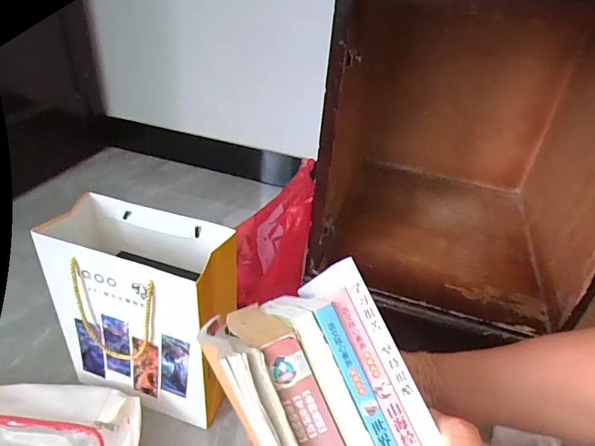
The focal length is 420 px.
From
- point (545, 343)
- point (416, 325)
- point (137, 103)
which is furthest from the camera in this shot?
point (137, 103)

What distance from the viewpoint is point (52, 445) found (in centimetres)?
48.5

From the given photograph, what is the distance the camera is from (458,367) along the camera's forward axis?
37.4cm

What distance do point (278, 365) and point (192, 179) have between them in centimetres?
100.2

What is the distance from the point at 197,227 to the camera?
525 mm

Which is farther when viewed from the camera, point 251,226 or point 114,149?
point 114,149

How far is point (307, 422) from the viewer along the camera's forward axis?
0.222 metres

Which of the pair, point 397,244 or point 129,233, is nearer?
point 129,233

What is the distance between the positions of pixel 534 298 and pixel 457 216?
23.7 centimetres

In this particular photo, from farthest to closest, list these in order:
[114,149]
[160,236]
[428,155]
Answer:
[114,149] → [428,155] → [160,236]

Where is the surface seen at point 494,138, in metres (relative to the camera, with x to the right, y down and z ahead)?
(0.444, -0.191, 0.954)

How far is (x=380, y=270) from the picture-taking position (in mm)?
665

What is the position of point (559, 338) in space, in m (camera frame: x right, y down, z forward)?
(0.211, 0.093, 0.341)

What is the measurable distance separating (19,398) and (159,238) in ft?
0.905

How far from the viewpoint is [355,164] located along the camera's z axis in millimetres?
905

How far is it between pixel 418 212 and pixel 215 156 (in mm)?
594

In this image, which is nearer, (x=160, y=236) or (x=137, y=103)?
(x=160, y=236)

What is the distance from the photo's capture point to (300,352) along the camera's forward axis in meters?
0.224

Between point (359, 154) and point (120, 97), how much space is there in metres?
0.655

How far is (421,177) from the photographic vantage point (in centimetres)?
95.7

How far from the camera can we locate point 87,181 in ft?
3.607

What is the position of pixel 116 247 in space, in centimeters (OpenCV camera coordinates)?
(-25.1, 3.4, 58.7)

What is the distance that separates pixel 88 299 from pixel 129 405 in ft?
0.471
